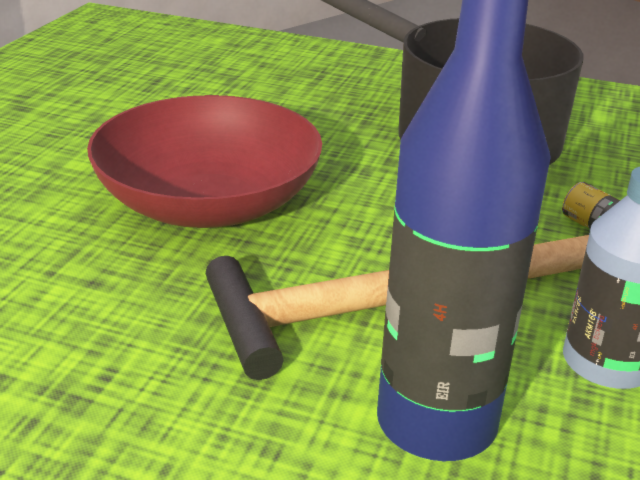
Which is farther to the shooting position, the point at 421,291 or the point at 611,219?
the point at 611,219

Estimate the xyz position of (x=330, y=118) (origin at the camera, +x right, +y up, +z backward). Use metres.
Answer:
(0.011, 0.127, -0.913)

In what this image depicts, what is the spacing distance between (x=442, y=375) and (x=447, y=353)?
1.6 centimetres

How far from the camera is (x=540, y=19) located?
154.93 inches

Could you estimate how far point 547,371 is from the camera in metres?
0.585

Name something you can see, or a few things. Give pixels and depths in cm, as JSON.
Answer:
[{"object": "hammer", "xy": [326, 300], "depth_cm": 61.2}]

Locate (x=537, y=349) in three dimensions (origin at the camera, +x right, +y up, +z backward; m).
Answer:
(0.150, -0.076, -0.604)

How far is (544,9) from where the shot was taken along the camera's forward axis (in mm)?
4060

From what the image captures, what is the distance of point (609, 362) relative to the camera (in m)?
0.564

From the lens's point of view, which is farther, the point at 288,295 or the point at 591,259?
the point at 288,295

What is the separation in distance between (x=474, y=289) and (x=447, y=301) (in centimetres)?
1.6

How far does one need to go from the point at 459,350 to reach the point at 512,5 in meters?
0.182

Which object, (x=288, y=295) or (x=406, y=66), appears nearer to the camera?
(x=288, y=295)

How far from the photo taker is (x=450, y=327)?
462 mm

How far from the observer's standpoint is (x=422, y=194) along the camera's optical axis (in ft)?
1.417

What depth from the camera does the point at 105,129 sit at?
2.481ft

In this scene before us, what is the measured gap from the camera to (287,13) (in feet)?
12.132

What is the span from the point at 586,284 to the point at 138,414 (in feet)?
0.962
